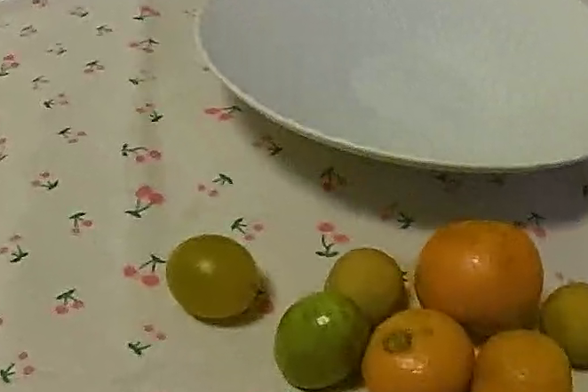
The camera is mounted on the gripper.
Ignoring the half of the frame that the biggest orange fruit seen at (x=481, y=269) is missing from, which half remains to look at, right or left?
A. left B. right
B. right
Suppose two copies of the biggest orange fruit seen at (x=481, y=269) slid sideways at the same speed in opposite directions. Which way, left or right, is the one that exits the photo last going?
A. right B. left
B. left
